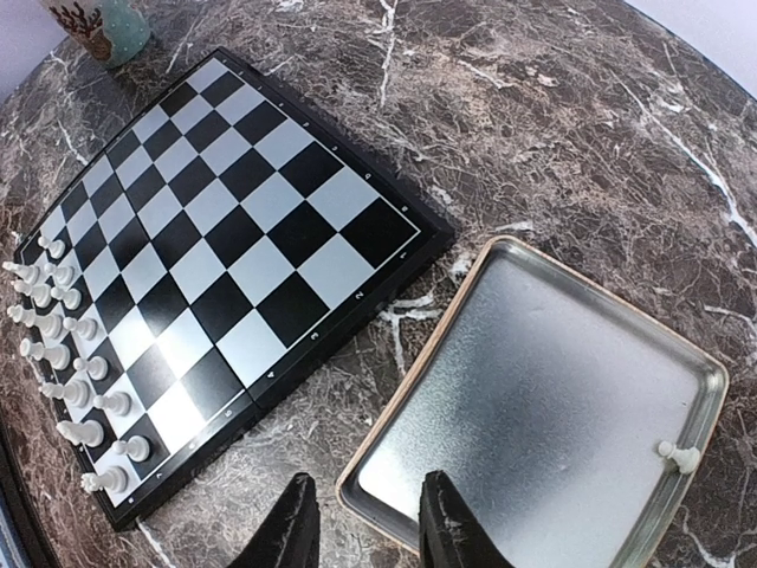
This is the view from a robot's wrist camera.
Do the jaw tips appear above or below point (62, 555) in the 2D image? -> above
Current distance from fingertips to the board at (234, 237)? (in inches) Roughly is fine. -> 7 in
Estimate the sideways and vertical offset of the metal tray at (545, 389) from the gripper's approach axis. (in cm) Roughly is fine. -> right by 9 cm, then down by 5 cm
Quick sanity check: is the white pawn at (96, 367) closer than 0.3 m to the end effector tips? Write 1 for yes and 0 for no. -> 1
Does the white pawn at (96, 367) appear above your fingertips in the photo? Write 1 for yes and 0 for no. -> 1
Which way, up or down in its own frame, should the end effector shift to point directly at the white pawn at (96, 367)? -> down
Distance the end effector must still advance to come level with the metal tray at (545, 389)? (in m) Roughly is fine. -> 0.09 m
